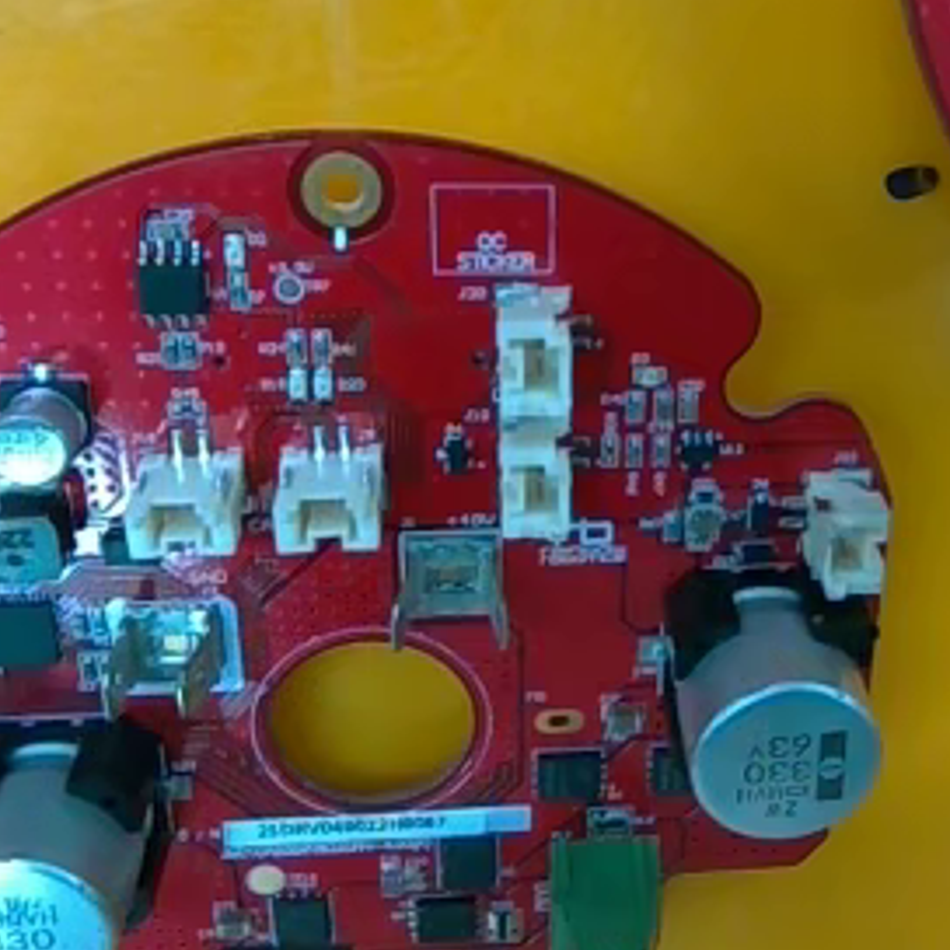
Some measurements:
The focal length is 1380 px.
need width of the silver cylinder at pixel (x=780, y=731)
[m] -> 0.015
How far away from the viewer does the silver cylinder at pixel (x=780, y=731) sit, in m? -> 0.109
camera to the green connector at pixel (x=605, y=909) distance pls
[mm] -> 126
